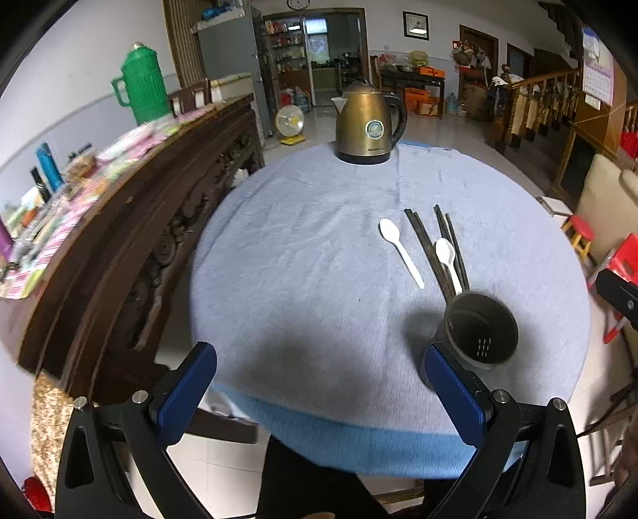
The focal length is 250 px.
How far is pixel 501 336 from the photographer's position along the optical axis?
186mm

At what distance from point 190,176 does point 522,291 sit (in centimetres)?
64.9

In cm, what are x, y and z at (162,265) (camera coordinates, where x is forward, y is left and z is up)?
(35.9, 26.6, 1.6)

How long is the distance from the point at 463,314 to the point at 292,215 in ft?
1.17

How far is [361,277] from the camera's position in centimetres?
35.5

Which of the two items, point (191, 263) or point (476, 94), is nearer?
point (191, 263)

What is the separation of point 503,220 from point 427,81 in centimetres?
393.3

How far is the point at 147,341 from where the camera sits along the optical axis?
294 millimetres

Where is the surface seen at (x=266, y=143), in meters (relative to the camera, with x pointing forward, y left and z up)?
(2.469, 0.588, 1.487)

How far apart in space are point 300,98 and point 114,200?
410.4cm

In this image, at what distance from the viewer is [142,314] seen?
0.993 feet

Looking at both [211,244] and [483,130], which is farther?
[483,130]

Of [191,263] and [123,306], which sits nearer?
[123,306]

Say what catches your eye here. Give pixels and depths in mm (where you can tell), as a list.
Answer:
- brass electric kettle (369,123): 517 mm
- dark metal utensil cup (481,329): 218 mm
- carved dark wooden sideboard (132,223): 269 mm
- green thermos (142,86)

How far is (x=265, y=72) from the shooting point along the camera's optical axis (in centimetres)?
211.6

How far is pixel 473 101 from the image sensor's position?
2984 millimetres

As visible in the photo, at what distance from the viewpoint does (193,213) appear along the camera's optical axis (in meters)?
0.46

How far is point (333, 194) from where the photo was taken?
50.7cm
